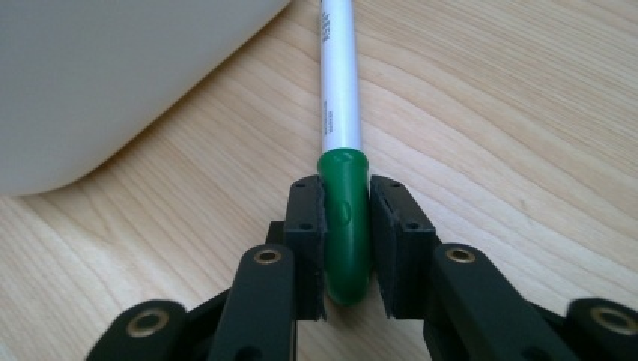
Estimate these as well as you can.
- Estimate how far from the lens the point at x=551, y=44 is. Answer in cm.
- approx. 14.9 centimeters
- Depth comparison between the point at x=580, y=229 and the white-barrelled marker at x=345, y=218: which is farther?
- the point at x=580, y=229
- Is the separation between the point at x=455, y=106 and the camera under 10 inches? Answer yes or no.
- yes
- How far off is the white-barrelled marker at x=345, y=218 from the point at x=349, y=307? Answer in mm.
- approx. 29 millimeters
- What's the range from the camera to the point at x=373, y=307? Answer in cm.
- approx. 9.9 centimeters
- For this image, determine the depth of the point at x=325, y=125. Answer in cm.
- approx. 10.2 centimeters
